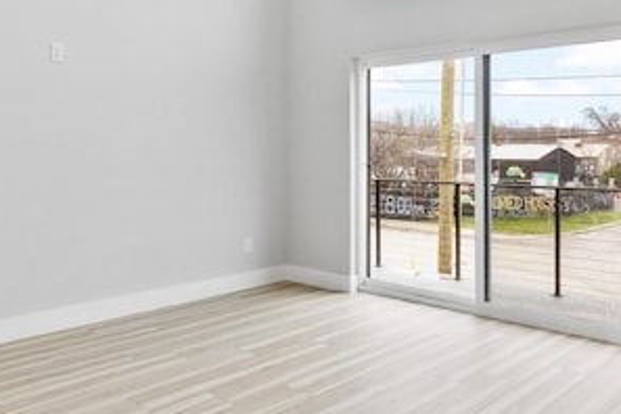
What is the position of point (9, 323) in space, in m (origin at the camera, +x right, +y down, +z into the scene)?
(-1.85, 0.69, 4.35)

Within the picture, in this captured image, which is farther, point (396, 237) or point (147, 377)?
point (396, 237)

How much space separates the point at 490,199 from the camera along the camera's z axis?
4.56 metres

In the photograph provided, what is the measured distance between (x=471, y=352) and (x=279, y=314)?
4.81 ft

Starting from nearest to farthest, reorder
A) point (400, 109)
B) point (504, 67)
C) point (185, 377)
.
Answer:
point (185, 377)
point (504, 67)
point (400, 109)

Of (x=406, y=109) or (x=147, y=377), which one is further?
(x=406, y=109)

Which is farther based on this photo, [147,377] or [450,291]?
[450,291]

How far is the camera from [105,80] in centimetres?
459

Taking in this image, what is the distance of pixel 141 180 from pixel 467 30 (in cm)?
256

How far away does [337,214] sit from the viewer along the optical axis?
5442 millimetres

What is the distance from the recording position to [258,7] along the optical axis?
5382 millimetres

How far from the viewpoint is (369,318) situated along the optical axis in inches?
183

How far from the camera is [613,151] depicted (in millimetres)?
3923

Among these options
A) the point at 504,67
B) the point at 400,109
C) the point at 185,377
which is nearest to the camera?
the point at 185,377

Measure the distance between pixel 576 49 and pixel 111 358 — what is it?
3.35m

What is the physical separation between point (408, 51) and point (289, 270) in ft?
7.17

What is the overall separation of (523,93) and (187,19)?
2.55m

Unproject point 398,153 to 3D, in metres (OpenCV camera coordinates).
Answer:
(0.71, -0.44, 5.21)

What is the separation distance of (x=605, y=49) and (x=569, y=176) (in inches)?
33.2

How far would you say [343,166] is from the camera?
17.6 ft

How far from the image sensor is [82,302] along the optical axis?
4658 mm

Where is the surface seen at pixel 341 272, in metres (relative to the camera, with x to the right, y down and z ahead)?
(0.27, 0.52, 5.46)

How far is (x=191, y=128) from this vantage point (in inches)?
200
